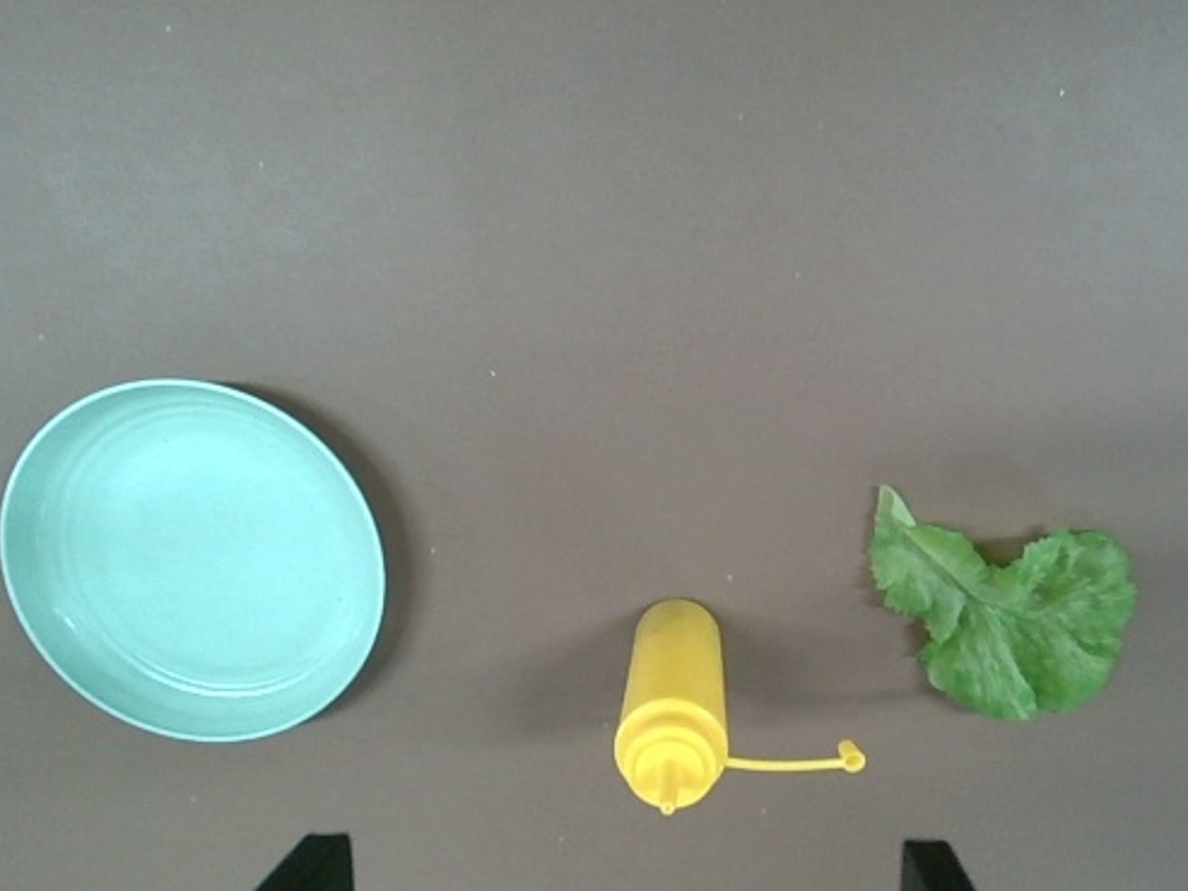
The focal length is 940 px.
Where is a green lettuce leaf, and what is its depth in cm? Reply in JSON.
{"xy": [1020, 648], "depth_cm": 51.6}
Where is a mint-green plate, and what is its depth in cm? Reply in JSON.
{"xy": [196, 571], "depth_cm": 50.4}
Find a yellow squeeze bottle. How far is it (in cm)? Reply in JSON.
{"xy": [673, 735], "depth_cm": 37.9}
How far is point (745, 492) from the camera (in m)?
0.503
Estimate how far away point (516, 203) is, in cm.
46.4
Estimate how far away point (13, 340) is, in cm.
47.8
